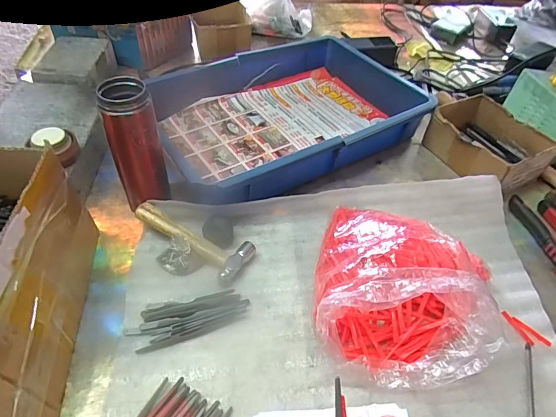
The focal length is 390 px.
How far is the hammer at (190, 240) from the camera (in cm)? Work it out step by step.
Edge pixels: (145, 202), (237, 274)
Physical span across the view ≈ 14.9 cm
Span in pixels = sqrt((237 - 145)^2 + (274 - 202)^2) = 117 px
Distance = focal length * physical span / span in pixels = 390 * 14.9 / 117 = 49.7 cm
